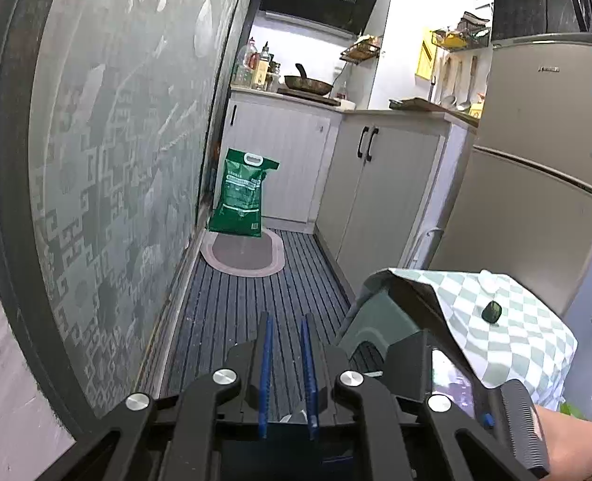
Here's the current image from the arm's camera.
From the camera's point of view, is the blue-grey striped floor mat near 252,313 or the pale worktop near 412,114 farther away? blue-grey striped floor mat
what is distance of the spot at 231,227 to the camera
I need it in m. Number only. 1.425
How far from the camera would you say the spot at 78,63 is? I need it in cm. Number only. 14.5
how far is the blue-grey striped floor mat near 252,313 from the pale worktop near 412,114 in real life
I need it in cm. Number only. 82.3
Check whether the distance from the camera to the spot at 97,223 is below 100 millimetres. No
